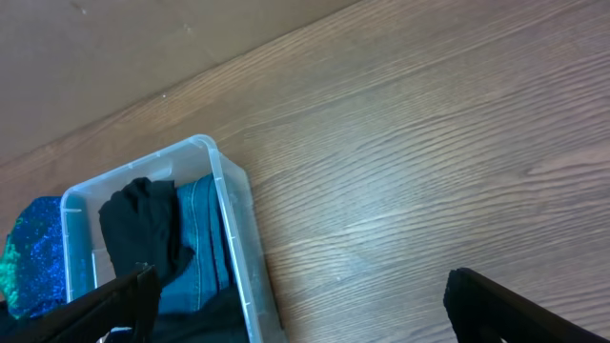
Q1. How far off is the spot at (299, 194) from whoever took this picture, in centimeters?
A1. 51.6 cm.

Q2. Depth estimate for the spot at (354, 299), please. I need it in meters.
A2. 0.460 m.

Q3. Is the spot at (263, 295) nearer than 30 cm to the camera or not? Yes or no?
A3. No.

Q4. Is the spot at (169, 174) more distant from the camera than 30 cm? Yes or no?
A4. Yes.

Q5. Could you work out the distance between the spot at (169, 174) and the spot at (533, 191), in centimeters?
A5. 53.6 cm.

